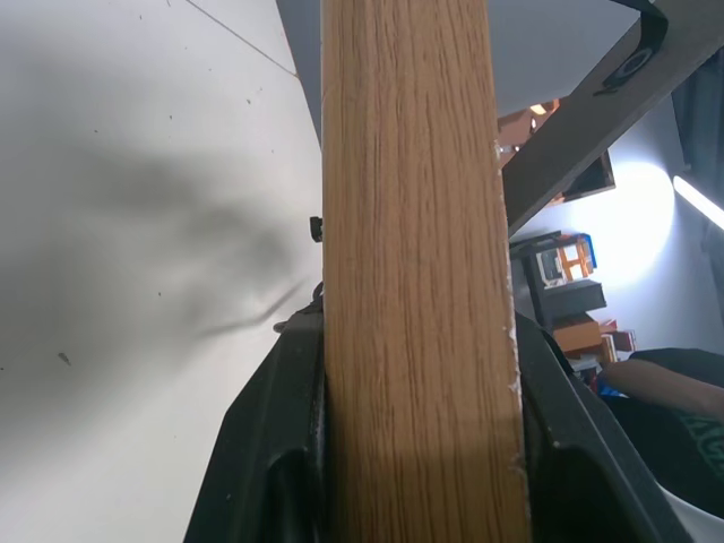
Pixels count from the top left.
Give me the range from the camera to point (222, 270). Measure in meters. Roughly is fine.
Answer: About 0.30 m.
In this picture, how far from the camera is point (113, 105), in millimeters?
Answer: About 241 mm.
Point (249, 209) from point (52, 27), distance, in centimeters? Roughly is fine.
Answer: About 18 cm.
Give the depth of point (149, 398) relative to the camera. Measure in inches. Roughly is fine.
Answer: About 8 in.
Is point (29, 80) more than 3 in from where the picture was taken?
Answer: Yes.
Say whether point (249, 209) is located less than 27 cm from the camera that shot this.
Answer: No.
